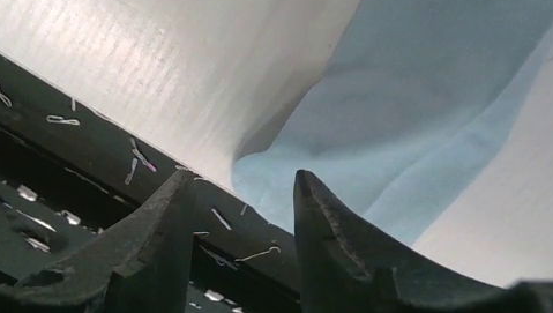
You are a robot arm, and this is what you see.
### Which one is closer to the lens, the spot at x=515, y=58 or the spot at x=551, y=268, in this image? Use a full sentence.
Measured from the camera, the closer of the spot at x=515, y=58 and the spot at x=551, y=268 is the spot at x=515, y=58.

### How far is the spot at x=360, y=189 from me, looking through this camera? Use a full sentence.
The spot at x=360, y=189 has a depth from the camera of 18.1 centimetres.

### Is distance camera to the spot at x=239, y=129 smaller than 8 centimetres? True or false?
False

### The spot at x=127, y=105 — depth? Use a full sentence.
From the lens, the spot at x=127, y=105 is about 16.3 centimetres away.

### Depth estimate for the spot at x=164, y=121, please. Use a full sentence.
The spot at x=164, y=121 lies at roughly 16.6 centimetres from the camera.

